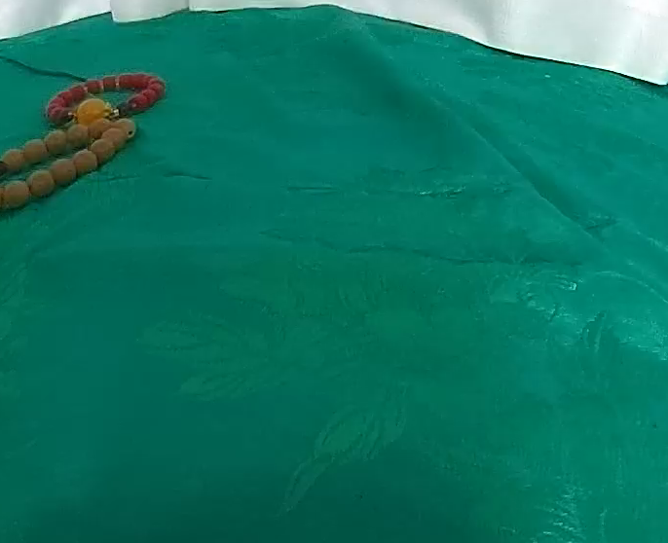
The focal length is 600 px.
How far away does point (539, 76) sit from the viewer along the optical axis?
0.390 metres

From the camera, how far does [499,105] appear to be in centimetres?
31.8

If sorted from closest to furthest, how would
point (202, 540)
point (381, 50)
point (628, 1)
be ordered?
1. point (202, 540)
2. point (381, 50)
3. point (628, 1)

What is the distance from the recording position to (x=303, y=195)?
0.225 m

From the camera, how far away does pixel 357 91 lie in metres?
0.308

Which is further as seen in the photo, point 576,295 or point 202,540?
point 576,295

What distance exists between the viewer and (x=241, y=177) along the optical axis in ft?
0.773

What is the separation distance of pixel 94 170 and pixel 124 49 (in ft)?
0.656

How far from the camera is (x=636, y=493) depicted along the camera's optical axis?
0.420 ft

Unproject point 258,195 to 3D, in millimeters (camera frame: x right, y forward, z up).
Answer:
(-28, 225, 29)

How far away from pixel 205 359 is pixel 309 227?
70 millimetres

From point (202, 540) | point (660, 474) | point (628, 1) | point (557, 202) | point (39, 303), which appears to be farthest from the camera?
point (628, 1)

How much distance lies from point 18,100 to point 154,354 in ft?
0.858

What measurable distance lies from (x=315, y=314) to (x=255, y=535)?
71 millimetres

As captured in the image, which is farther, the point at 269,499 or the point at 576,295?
the point at 576,295

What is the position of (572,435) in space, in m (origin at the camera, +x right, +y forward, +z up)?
(0.062, 0.142, -0.039)

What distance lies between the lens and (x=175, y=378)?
0.490 feet

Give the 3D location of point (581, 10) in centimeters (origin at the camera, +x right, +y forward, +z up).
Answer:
(19.7, 42.2, 22.0)

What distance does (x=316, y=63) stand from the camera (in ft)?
1.135

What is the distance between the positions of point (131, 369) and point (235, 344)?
0.029 metres

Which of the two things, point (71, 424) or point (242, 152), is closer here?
point (71, 424)

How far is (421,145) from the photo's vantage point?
26.2 cm

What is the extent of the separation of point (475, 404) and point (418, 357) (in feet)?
0.069
